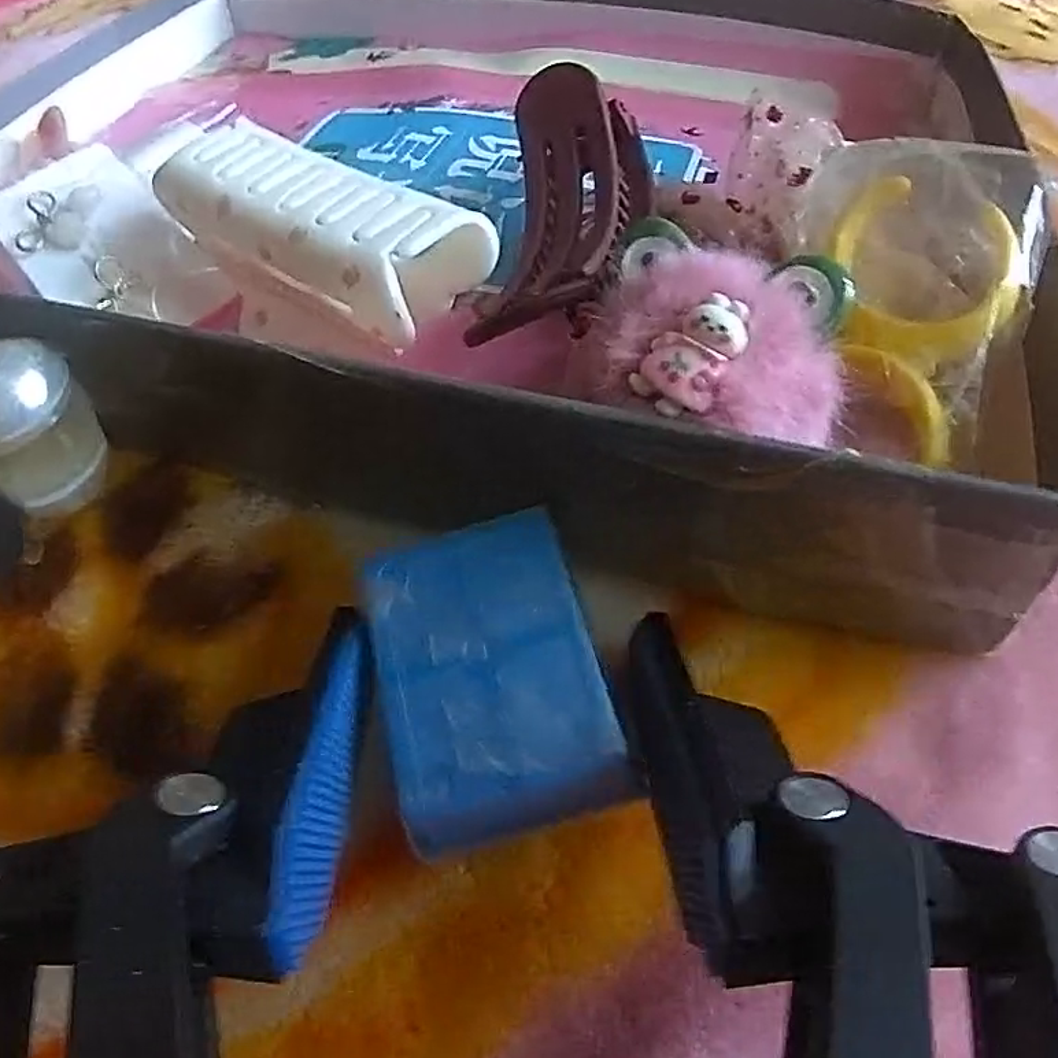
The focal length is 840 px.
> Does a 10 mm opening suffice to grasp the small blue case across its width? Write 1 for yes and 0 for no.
0
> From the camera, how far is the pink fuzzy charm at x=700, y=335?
around 109 mm
